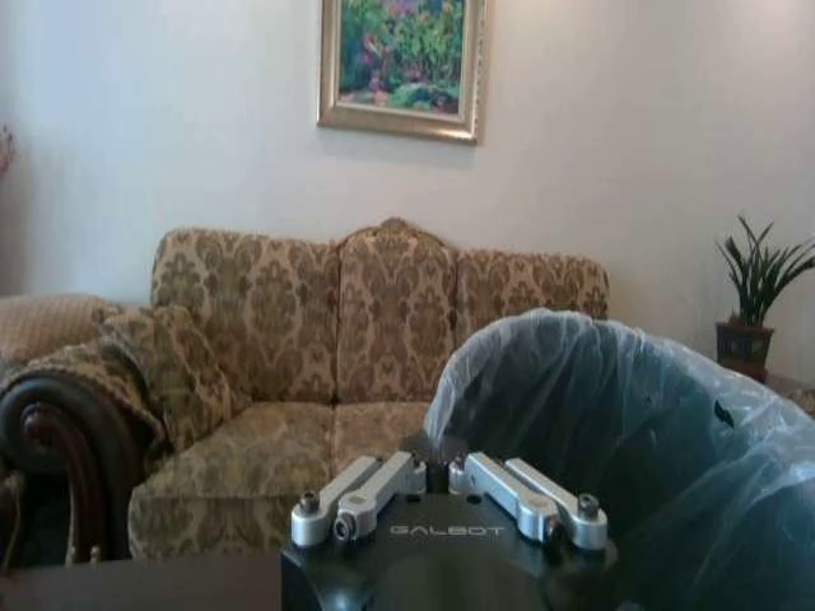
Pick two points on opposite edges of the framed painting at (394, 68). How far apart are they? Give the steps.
Actual size ≈ 78.5 cm
Endpoints: (321, 66), (481, 72)
Size in pixels = √((481 - 321)² + (72 - 66)²) = 160 px
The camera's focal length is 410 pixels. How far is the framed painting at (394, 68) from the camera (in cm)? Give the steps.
Depth = focal length · actual size / size in pixels = 410 · 78.5 / 160 = 201.2 cm
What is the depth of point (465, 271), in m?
1.895
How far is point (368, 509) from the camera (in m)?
0.130
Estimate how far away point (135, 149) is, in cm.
187.6
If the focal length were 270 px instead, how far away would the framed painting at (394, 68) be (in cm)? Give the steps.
Depth = focal length · actual size / size in pixels = 270 · 78.5 / 160 = 132.5 cm
